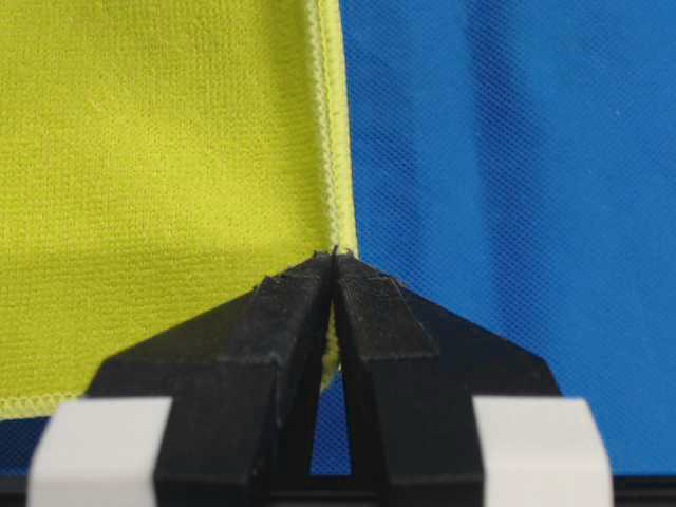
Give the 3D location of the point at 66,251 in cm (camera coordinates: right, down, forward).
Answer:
(-6.7, 0.1, 17.4)

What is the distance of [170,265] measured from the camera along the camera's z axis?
17.3cm

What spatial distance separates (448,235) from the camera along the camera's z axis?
172 millimetres

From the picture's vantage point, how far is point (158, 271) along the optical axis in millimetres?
173

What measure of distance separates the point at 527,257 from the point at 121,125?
0.111 meters

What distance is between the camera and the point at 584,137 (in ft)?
0.577

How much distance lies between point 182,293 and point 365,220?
0.167ft

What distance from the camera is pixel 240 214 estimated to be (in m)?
0.174

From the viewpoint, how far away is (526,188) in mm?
173

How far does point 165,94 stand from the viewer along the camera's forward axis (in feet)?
0.580

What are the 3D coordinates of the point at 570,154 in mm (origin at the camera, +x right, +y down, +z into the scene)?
(64, -25, 175)

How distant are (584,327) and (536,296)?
0.048ft

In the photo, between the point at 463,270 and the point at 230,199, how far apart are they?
63 mm

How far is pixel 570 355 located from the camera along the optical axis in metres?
0.170

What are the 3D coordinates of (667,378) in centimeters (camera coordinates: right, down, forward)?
(8.7, 3.3, 17.0)

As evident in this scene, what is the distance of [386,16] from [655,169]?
0.267 feet

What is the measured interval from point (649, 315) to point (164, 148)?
0.132 m

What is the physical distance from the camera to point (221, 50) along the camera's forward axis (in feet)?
0.578
